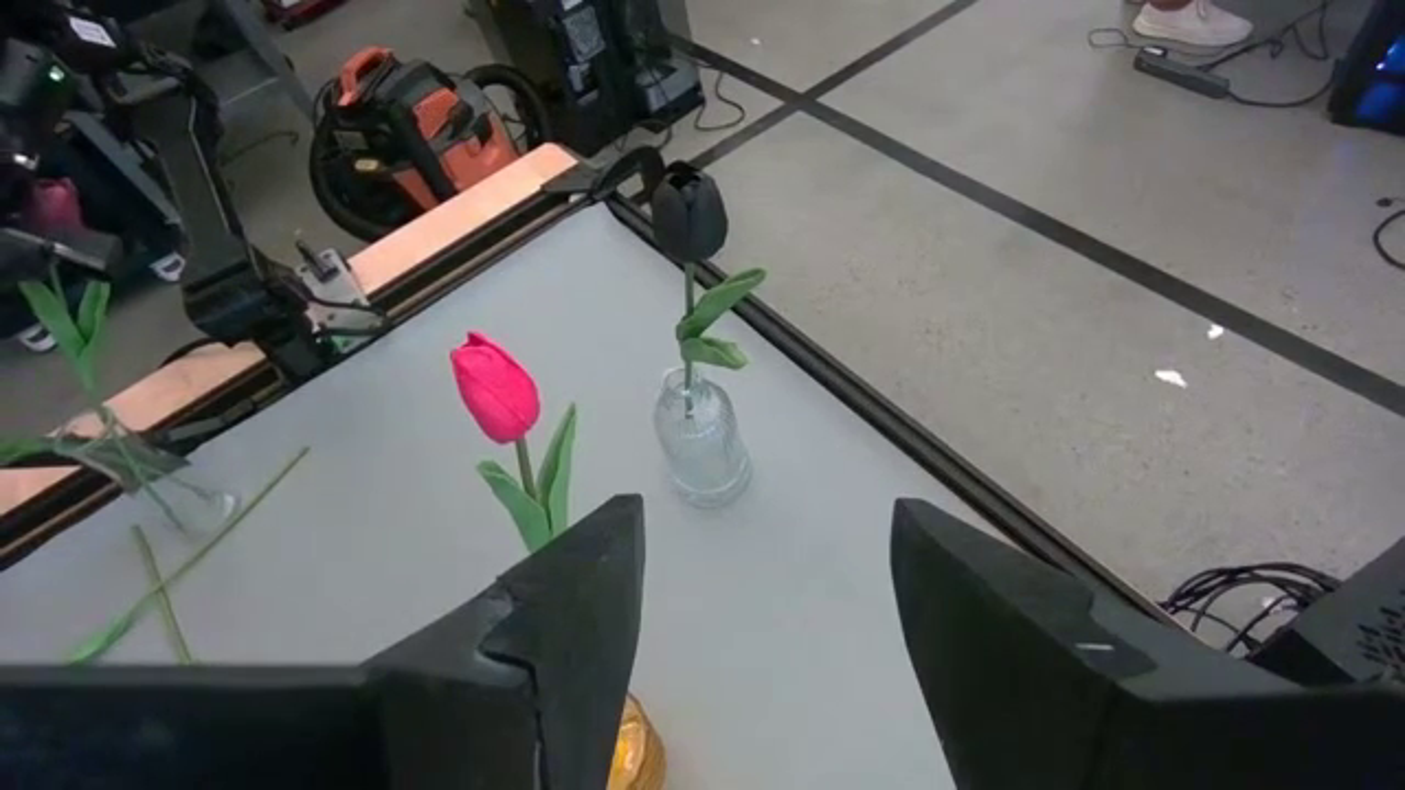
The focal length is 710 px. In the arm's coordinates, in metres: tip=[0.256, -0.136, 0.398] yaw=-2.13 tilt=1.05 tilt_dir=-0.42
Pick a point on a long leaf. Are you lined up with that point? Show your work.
Long leaf: at (554, 479)
Where the gripper would land if lowered straight down: below the picture
Gap right in the picture ≈ -0.114 m
Gap up in the picture ≈ 0.114 m
Picture right, in the arm's axes = (cos(yaw), sin(yaw)) = (cos(-2.13), sin(-2.13)) = (-0.531, -0.848)
Picture up, in the arm's axes = (-sin(yaw), cos(yaw)) = (0.848, -0.531)
Move = gap right × picture right + gap up × picture up = -0.114 × (-0.531, -0.848) + 0.114 × (0.848, -0.531) = (0.157, 0.036) m
New position = tip + move = (0.256, -0.136) + (0.157, 0.036) = (0.413, -0.100) m
Distance to move = √(0.157² + 0.036²) = 0.161 m
Lined up (within 0.02 m)? 0.161 ≥ 0.02, so no
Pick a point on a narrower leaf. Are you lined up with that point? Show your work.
Narrower leaf: at (705, 350)
Where the gripper would land if lowered straight down: below the picture
Gap right in the picture ≈ -0.057 m
Gap up in the picture ≈ 0.220 m
Picture right, in the arm's axes = (cos(yaw), sin(yaw)) = (cos(-2.13), sin(-2.13)) = (-0.531, -0.848)
Picture up, in the arm's axes = (-sin(yaw), cos(yaw)) = (0.848, -0.531)
Move = gap right × picture right + gap up × picture up = -0.057 × (-0.531, -0.848) + 0.220 × (0.848, -0.531) = (0.217, -0.068) m
New position = tip + move = (0.256, -0.136) + (0.217, -0.068) = (0.473, -0.204) m
Distance to move = √(0.217² + (-0.068)²) = 0.227 m
Lined up (within 0.02 m)? 0.227 ≥ 0.02, so no
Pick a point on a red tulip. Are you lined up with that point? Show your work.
Red tulip: at (495, 382)
Where the gripper would land if lowered straight down: below the picture
Gap right in the picture ≈ -0.118 m
Gap up in the picture ≈ 0.125 m
Picture right, in the arm's axes = (cos(yaw), sin(yaw)) = (cos(-2.13), sin(-2.13)) = (-0.531, -0.848)
Picture up, in the arm's axes = (-sin(yaw), cos(yaw)) = (0.848, -0.531)
Move = gap right × picture right + gap up × picture up = -0.118 × (-0.531, -0.848) + 0.125 × (0.848, -0.531) = (0.169, 0.034) m
New position = tip + move = (0.256, -0.136) + (0.169, 0.034) = (0.425, -0.102) m
Distance to move = √(0.169² + 0.034²) = 0.172 m
Lined up (within 0.02 m)? 0.172 ≥ 0.02, so no
